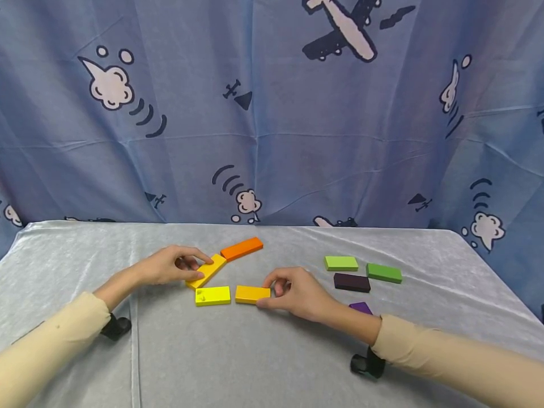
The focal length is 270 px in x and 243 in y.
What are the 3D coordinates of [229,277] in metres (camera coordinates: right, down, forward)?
(-0.083, 0.158, 0.518)

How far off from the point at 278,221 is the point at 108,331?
15.98 inches

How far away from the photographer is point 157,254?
452 mm

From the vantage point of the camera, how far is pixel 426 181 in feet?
2.048

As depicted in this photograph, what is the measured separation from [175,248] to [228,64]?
362mm

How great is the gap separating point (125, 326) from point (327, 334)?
1.047 feet

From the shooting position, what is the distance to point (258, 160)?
0.537m

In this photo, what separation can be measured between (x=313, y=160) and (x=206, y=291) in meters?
0.356

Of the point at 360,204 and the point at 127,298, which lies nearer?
the point at 127,298

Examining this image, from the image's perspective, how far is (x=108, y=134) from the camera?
0.481 m

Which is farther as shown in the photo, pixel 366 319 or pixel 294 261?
pixel 294 261

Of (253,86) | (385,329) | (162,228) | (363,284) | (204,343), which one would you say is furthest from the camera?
(162,228)

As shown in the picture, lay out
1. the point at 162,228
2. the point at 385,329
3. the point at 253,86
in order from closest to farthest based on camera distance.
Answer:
1. the point at 385,329
2. the point at 253,86
3. the point at 162,228

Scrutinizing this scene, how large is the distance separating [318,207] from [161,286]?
38.3 cm

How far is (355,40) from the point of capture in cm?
45.5

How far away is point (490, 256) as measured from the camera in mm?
628

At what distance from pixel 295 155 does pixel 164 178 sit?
0.283m

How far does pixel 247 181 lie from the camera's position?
1.927ft

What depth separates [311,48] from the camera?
454mm

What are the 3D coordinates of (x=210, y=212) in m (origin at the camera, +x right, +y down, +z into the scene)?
(-0.144, 0.023, 0.617)

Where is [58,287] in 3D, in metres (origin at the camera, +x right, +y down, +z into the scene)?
(-0.395, 0.173, 0.459)

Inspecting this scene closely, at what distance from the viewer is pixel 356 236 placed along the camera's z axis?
650 millimetres

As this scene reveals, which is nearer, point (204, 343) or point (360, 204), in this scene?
point (204, 343)
